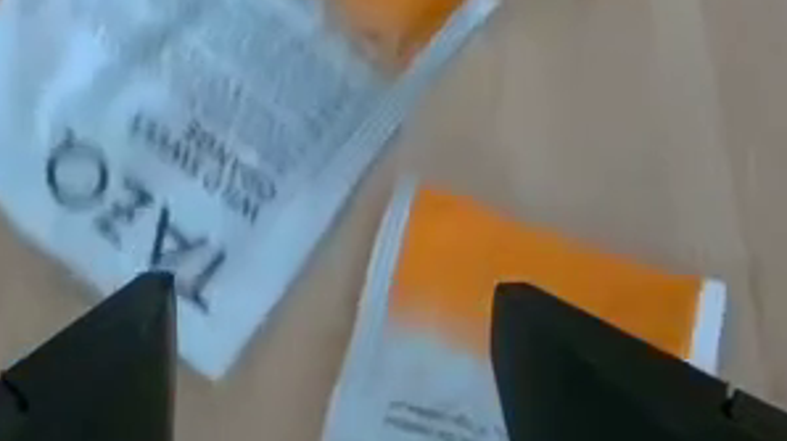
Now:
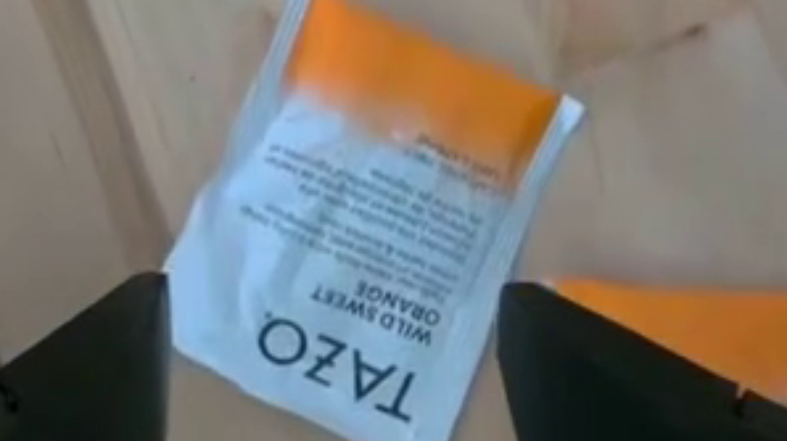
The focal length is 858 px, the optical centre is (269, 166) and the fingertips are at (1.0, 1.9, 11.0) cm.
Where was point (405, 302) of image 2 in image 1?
[239, 163]
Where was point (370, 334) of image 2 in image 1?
[187, 191]
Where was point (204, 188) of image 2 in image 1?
out of view
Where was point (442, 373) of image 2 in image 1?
[261, 260]
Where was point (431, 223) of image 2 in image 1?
[294, 79]
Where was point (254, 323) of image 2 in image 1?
[49, 141]
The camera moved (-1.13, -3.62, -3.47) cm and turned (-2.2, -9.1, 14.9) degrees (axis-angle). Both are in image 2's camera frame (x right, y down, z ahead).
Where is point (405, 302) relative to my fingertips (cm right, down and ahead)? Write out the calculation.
Match in image 1: (239, 163)
Lens distortion: small
Corrected for the turn = (239, 163) rotated by (2.2, 9.1, -14.9) degrees = (370, 120)
Parallax in y = 120 - 302 = -182 px
Pixels from centre = 120 - 166 = -46 px
Depth = (focal length × move down - pixels from centre × move ahead) / parallax = (858 × (-3.62) - (-46) × (-3.47)) / (-182) = (-3105.96 - 159.62) / (-182) = -3265.58 / (-182) = 17.9 cm
Right of the camera = (x - centre x) × depth / focal length = (405 - 269) × 17.9 / 858 = 2.8 cm
Down from the camera = (y - centre y) × depth / focal length = (302 - 166) × 17.9 / 858 = 2.8 cm
Offset = (right, down, depth) - fingertips = (2.8, 2.8, 17.9) - (1.0, 1.9, 11.0) = (1.8, 0.9, 6.9) cm
Would the fingertips close on that exact spot? no
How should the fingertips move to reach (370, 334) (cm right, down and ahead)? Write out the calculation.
Match in image 1: (187, 191)
Lens distortion: small
Corrected for the turn = (187, 191) rotated by (2.2, 9.1, -14.9) degrees = (327, 161)
Parallax in y = 161 - 334 = -173 px
Pixels from centre = 161 - 166 = -5 px
Depth = (focal length × move down - pixels from centre × move ahead) / parallax = (858 × (-3.62) - (-5) × (-3.47)) / (-173) = (-3105.96 - 17.35) / (-173) = -3123.31 / (-173) = 18.1 cm
Right of the camera = (x - centre x) × depth / focal length = (370 - 269) × 18.1 / 858 = 2.1 cm
Down from the camera = (y - centre y) × depth / focal length = (334 - 166) × 18.1 / 858 = 3.5 cm
Offset = (right, down, depth) - fingertips = (2.1, 3.5, 18.1) - (1.0, 1.9, 11.0) = (1.1, 1.6, 7.1) cm
Would the fingertips close on that exact spot? no
